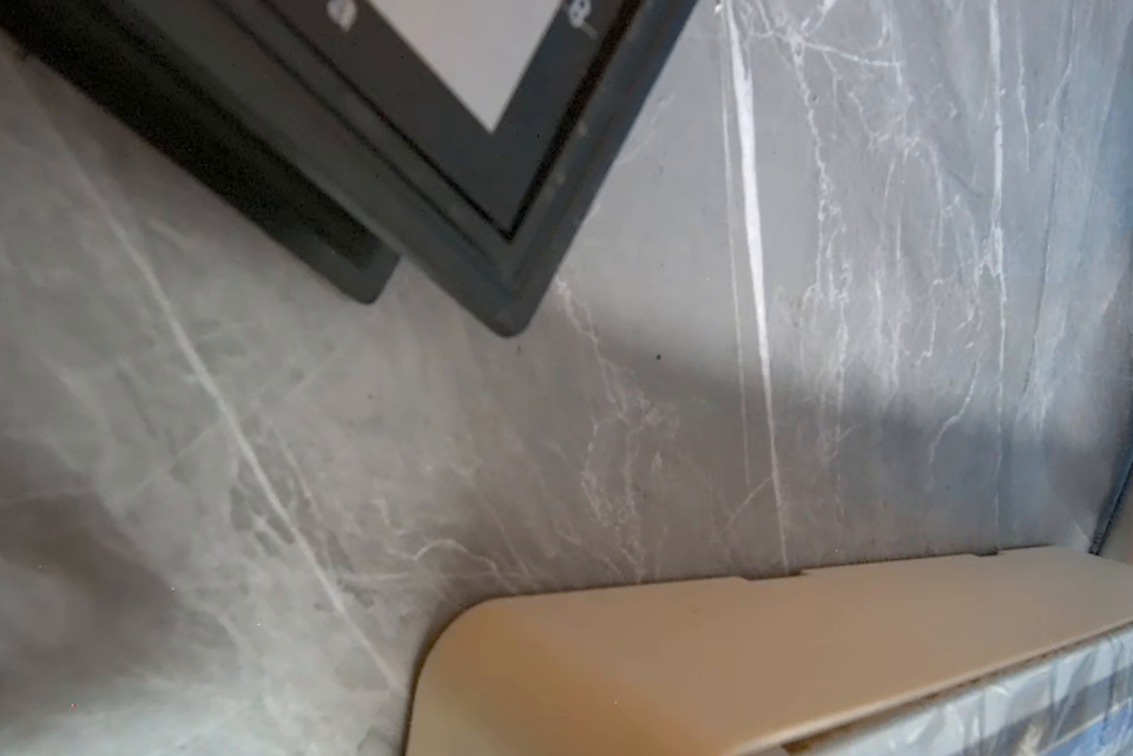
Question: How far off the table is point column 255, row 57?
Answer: It's 3.9 centimetres up.

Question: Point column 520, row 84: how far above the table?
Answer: Its height is 3.8 centimetres.

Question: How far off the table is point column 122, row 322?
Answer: It's 0.0 centimetres up.

